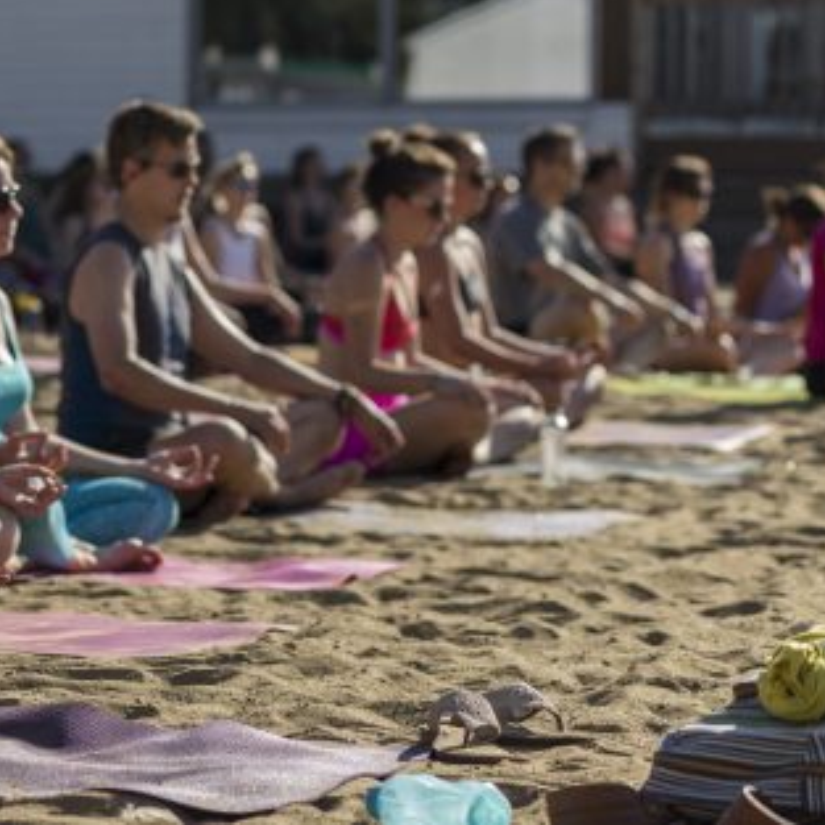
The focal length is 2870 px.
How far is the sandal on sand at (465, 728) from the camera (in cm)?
547.3
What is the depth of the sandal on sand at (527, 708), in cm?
557.0
